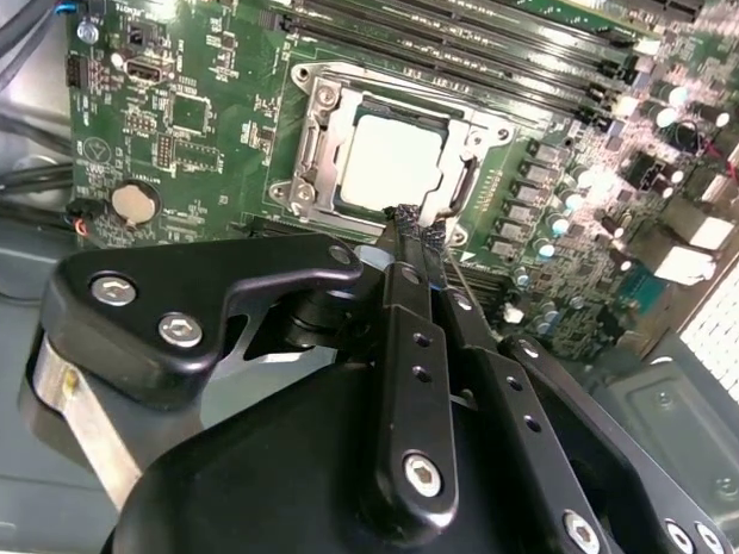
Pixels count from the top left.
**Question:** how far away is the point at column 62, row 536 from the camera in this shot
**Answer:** 136 mm

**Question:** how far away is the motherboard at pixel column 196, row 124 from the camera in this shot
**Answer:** 212 mm

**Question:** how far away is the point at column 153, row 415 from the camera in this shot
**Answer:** 70 mm

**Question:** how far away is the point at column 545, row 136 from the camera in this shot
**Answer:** 218 mm

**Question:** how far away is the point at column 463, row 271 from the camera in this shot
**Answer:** 254 mm

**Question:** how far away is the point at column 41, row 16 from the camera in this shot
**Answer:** 161 mm

